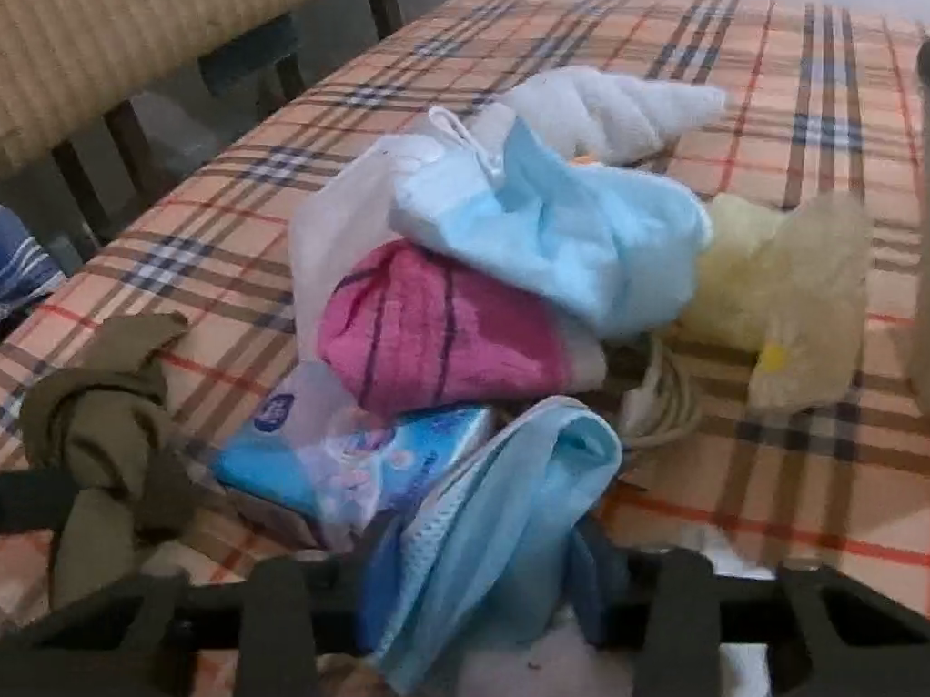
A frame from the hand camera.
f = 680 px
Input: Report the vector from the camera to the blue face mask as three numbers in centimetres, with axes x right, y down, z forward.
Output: [0.6, 3.0, 11.9]
